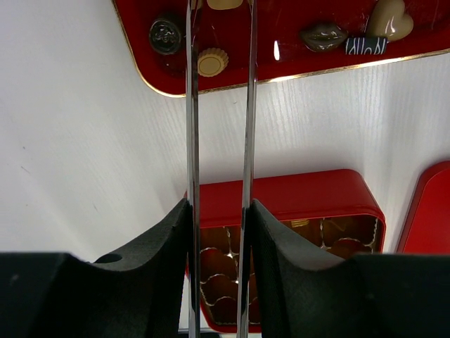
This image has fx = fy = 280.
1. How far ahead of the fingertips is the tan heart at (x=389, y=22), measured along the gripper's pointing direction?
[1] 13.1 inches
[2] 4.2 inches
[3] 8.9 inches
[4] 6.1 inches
2
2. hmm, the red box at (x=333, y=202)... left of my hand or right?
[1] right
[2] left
1
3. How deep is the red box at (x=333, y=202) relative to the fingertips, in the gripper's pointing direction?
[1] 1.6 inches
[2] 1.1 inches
1
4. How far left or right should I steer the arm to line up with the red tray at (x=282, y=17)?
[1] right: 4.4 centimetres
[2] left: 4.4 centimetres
1
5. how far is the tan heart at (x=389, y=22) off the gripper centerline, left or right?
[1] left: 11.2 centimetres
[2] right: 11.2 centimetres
2
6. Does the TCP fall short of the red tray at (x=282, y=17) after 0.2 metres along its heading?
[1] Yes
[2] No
2
